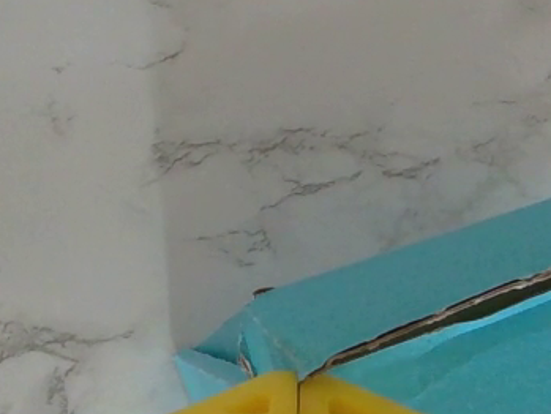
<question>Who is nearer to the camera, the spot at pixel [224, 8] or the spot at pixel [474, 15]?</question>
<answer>the spot at pixel [224, 8]</answer>
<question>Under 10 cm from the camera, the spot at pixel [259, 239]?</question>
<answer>nope</answer>
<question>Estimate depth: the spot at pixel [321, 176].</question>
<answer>25.5 cm</answer>
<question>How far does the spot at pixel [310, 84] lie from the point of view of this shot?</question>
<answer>26.1 cm</answer>
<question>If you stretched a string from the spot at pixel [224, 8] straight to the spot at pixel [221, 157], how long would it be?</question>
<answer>6.3 cm</answer>
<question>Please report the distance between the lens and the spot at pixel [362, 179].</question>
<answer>26.1 cm</answer>
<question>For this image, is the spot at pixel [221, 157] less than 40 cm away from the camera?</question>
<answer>yep</answer>
